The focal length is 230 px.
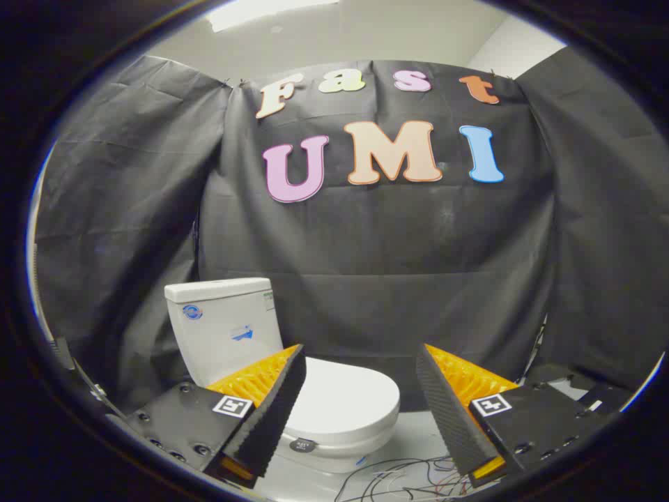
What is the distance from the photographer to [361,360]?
0.80 metres

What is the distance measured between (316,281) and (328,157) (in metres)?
0.54

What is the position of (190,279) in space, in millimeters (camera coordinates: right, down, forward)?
(-668, 140, 891)

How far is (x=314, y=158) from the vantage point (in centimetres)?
82.6

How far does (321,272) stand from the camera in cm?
84.6

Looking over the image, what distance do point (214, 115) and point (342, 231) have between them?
1031mm

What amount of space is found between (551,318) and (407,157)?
940 mm

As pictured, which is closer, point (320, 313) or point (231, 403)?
point (231, 403)

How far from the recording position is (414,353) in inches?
29.61

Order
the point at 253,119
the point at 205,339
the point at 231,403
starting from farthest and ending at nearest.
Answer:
1. the point at 253,119
2. the point at 205,339
3. the point at 231,403

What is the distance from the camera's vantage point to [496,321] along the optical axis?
0.66m

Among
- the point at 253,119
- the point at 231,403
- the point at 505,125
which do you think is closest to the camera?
the point at 231,403

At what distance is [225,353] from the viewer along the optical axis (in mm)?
517

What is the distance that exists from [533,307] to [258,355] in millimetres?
1029

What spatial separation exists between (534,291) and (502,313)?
174mm

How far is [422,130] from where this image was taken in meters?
0.70

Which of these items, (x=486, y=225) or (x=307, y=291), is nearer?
(x=486, y=225)

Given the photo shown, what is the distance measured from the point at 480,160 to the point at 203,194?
3.965 ft

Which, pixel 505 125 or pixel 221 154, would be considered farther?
pixel 221 154

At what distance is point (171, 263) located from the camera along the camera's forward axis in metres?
0.82

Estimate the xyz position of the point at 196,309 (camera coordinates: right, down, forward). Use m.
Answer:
(-0.348, 0.159, 0.476)

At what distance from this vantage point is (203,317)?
0.49m

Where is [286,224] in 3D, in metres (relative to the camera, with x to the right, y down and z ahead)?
(-0.190, -0.118, 0.886)
